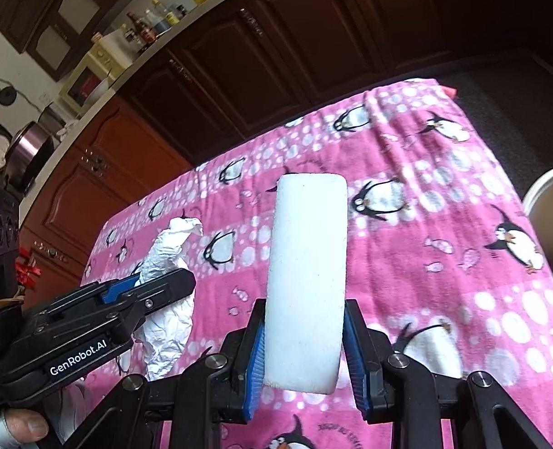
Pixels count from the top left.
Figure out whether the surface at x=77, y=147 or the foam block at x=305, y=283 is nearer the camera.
The foam block at x=305, y=283 is the nearer one.

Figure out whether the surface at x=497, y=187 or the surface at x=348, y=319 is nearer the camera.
The surface at x=348, y=319 is the nearer one.

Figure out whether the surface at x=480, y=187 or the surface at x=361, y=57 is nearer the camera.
The surface at x=480, y=187 is the nearer one.

